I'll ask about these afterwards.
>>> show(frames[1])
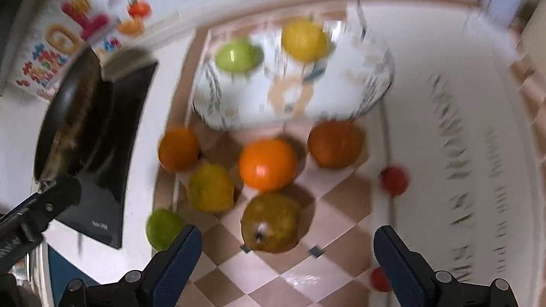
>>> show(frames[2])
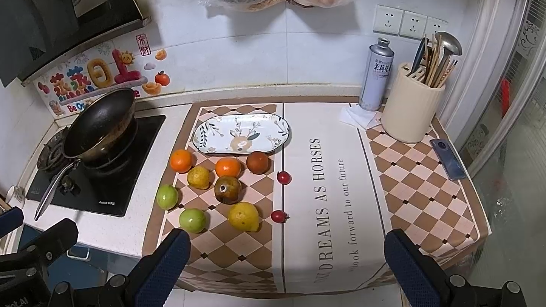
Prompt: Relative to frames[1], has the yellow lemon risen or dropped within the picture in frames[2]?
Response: dropped

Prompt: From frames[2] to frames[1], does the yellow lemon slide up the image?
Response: yes

